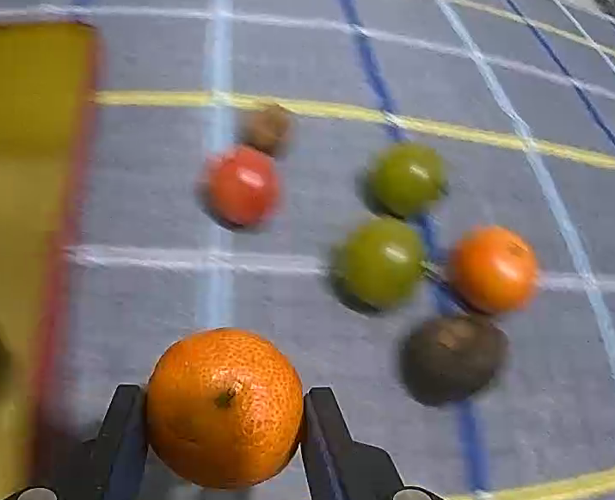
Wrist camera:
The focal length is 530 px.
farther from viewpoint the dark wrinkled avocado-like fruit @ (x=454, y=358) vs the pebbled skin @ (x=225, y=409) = dark wrinkled avocado-like fruit
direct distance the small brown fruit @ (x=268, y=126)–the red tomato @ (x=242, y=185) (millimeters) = 49
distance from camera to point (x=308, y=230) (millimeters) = 245
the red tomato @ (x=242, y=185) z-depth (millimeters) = 220
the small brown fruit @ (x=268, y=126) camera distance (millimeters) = 255
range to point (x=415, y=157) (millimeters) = 244
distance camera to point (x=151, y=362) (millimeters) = 189
